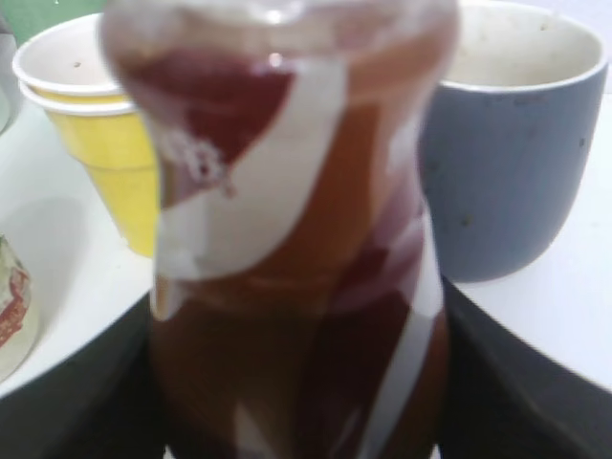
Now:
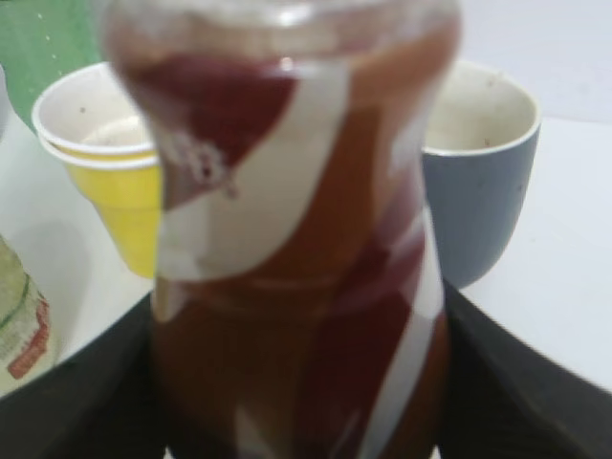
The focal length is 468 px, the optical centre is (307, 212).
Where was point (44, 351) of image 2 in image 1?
[19, 328]
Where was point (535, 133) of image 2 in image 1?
[602, 72]
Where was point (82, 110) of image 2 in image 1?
[76, 65]
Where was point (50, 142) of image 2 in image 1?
[28, 86]
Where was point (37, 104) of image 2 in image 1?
[21, 49]
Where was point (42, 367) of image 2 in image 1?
[19, 348]
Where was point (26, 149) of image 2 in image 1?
[37, 129]
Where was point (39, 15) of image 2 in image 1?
out of view
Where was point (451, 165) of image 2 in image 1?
[497, 106]
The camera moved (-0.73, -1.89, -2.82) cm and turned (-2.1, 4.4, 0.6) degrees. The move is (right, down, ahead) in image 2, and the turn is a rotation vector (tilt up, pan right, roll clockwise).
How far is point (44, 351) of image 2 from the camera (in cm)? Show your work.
Match in image 1: (19, 328)
Lens distortion: small
Corrected for the turn = (19, 328) rotated by (2.1, -4.4, -0.6) degrees = (-29, 319)
Disparity in x = -29 − 44 = -73 px
Pixels from centre = -29 − 307 = -336 px
Depth = (focal length × move right − pixels from centre × move ahead) / disparity = (468 × (-0.73) − (-336) × (-2.82)) / (-73) = (-341.64 − 947.52) / (-73) = -1289.16 / (-73) = 17.7 cm
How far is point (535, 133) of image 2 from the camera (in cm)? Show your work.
Match in image 1: (602, 72)
Lens distortion: small
Corrected for the turn = (602, 72) rotated by (2.1, -4.4, -0.6) degrees = (556, 57)
Disparity in y = 57 − 133 = -76 px
Pixels from centre = 57 − 212 = -155 px
Depth = (focal length × move down − pixels from centre × move ahead) / disparity = (468 × (-1.89) − (-155) × (-2.82)) / (-76) = (-884.52 − 437.1) / (-76) = -1321.62 / (-76) = 17.4 cm
